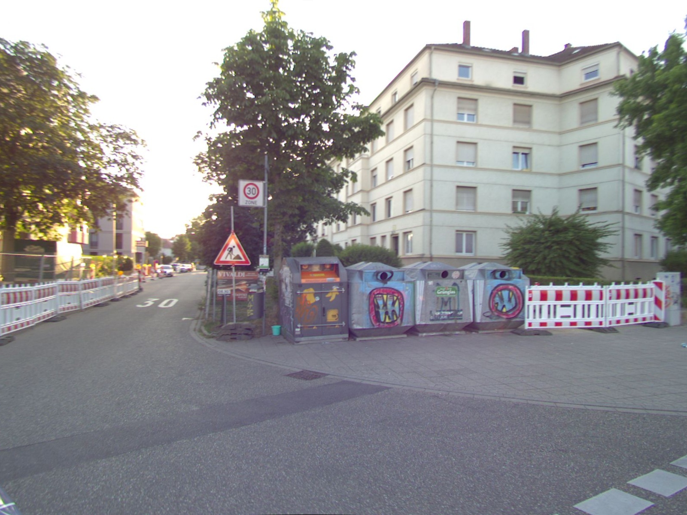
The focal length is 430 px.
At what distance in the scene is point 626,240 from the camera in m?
29.8

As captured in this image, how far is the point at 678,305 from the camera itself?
12.2m

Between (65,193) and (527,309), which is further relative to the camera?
(65,193)

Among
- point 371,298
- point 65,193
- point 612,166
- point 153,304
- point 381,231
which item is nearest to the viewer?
point 371,298

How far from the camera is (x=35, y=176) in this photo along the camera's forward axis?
16.3 meters

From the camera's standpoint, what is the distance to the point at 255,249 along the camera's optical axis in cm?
1634

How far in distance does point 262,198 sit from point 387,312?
387cm

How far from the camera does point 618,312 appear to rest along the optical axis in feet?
36.2

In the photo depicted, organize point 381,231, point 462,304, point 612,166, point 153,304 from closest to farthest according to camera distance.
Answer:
point 462,304 → point 153,304 → point 612,166 → point 381,231

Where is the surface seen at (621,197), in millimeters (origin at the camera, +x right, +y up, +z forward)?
(18093, 3827, 29512)

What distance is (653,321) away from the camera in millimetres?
11838

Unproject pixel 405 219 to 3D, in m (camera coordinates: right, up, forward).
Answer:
(4.51, 2.71, 31.74)

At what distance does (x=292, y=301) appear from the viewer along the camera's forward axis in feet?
29.4

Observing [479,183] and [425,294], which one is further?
[479,183]

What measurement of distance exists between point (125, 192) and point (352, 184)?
1113 cm

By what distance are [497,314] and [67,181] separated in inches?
576

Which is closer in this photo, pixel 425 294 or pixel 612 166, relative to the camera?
pixel 425 294

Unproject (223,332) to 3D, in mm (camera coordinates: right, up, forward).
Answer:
(-3036, -1838, 10637)

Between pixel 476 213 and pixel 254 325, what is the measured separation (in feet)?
74.9

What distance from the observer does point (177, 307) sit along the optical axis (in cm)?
1835

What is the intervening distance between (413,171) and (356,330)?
23.4 meters

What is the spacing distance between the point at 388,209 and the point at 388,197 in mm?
1202

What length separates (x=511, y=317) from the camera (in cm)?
1032
